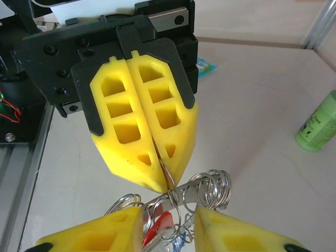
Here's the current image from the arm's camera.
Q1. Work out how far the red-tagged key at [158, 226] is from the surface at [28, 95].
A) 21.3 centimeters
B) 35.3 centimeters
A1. B

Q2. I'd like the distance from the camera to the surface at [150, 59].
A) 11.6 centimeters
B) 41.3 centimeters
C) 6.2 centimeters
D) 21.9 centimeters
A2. A

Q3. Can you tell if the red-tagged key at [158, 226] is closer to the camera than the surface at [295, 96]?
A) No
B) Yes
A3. B

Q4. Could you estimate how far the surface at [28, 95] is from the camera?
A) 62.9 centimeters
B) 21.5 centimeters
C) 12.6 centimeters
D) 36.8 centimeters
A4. D

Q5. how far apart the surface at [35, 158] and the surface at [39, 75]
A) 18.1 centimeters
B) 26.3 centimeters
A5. B

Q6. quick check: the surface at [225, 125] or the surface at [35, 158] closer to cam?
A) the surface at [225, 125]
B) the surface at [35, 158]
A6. B

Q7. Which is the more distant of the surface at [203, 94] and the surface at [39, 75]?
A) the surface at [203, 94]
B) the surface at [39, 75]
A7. A

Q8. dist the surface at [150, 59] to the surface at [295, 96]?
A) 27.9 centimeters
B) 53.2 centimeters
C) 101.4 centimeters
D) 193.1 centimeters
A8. B

